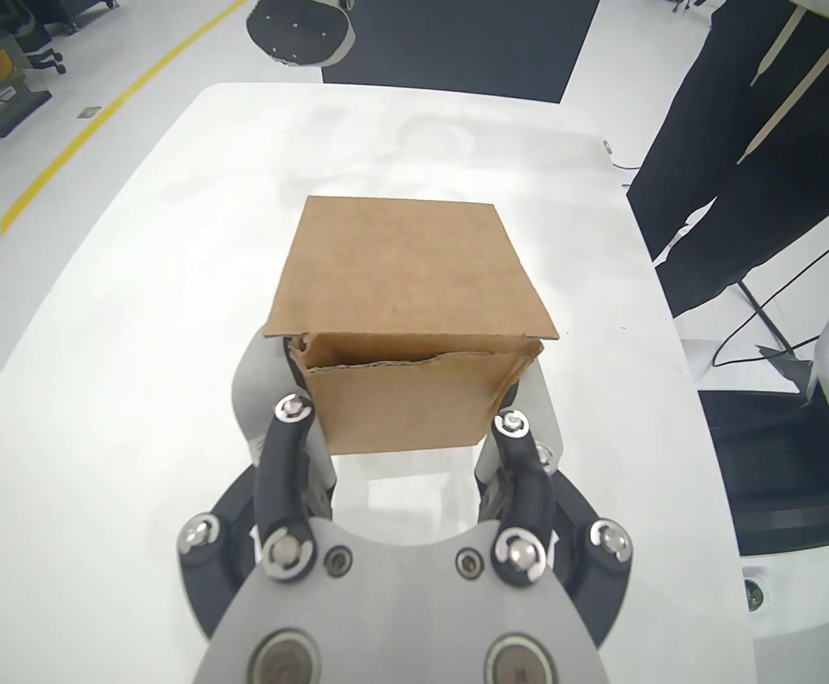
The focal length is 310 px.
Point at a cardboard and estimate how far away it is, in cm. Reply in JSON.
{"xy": [412, 314], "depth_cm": 9.6}
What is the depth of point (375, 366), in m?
0.093
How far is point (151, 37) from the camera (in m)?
2.114
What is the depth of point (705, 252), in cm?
61.7
